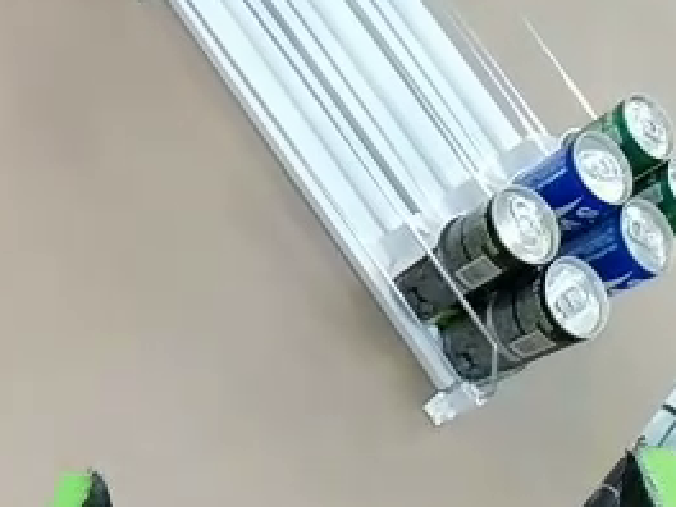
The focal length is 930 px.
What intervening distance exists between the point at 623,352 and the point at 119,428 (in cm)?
42.8

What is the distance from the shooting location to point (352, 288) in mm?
631

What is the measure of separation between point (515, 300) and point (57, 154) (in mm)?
299

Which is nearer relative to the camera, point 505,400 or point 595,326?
point 595,326

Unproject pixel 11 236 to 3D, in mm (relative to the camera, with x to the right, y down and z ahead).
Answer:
(-192, -9, 522)

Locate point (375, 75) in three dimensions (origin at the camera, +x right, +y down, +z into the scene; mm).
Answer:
(29, -136, 704)

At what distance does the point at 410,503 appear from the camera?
594 millimetres

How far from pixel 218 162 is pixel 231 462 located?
0.650ft

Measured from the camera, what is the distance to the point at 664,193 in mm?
626

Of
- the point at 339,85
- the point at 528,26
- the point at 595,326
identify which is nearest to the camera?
the point at 595,326

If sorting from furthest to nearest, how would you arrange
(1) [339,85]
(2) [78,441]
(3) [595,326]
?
(1) [339,85] → (3) [595,326] → (2) [78,441]

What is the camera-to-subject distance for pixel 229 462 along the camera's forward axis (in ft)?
1.780

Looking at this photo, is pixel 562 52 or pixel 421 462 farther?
pixel 562 52

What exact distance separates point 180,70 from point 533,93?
1.103ft

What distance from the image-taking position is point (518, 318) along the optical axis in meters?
0.567

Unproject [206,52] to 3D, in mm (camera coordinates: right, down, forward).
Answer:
(-92, -141, 638)

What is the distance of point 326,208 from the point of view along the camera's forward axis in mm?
634

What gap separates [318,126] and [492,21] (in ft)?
0.810

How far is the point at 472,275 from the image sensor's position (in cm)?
57.2

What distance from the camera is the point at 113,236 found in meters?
0.556

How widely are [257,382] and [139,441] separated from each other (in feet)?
0.284

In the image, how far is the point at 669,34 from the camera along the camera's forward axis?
3.167 feet

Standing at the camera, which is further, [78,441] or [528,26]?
[528,26]
